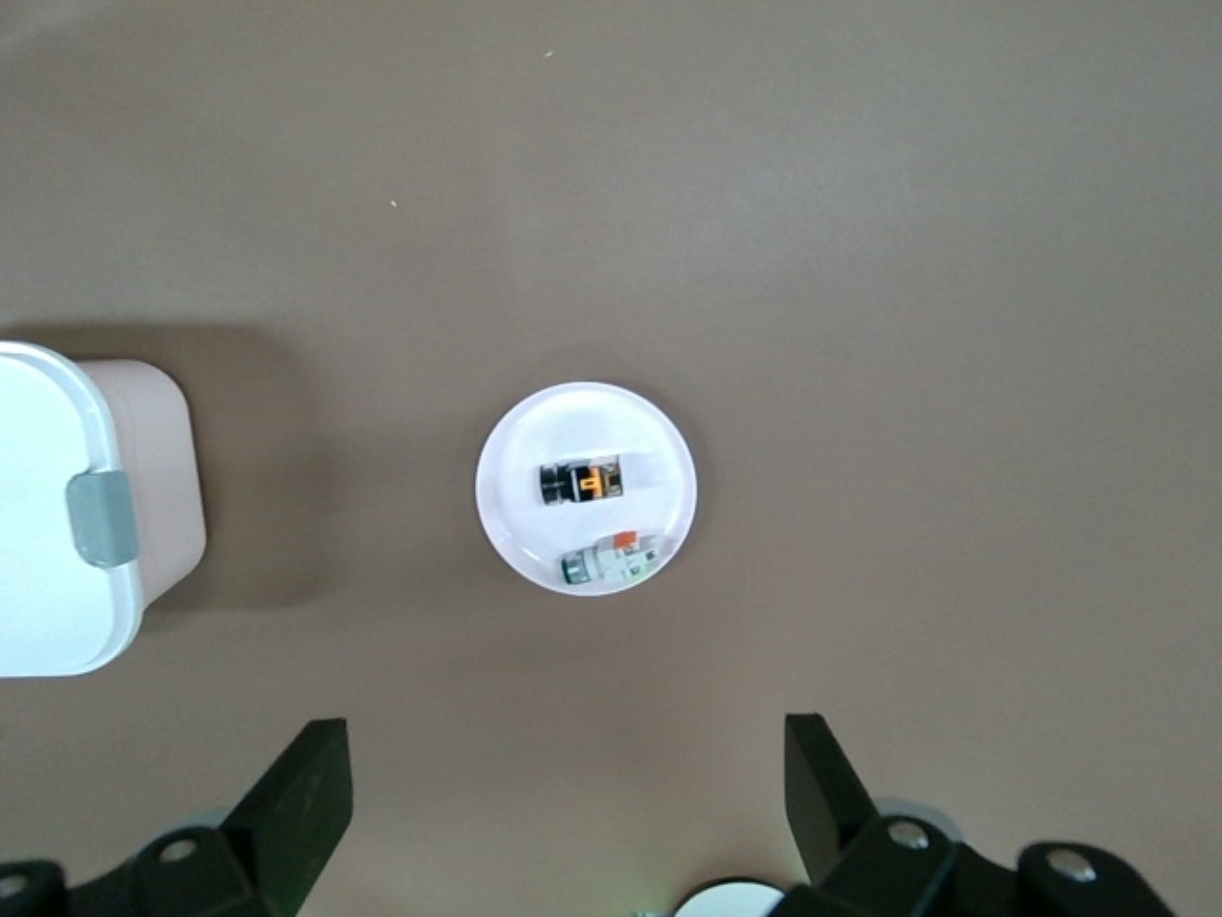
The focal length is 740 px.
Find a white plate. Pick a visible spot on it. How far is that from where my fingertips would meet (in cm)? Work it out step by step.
Where the fingertips would meet: pixel (566, 730), depth ≈ 16.4 cm
White plate: pixel (579, 419), depth ≈ 61.4 cm
Forward = object depth − fingertip depth = 61.4 − 16.4 = 45.0 cm
Right of the fingertips ≈ -1.9 cm
Down from the fingertips ≈ -9.5 cm
Distance = √(forward² + right² + down²) = √(45.0² + (-1.9)² + (-9.5)²) = 46.0 cm
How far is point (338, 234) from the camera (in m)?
0.596
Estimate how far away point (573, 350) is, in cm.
61.0
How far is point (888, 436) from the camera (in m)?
0.615
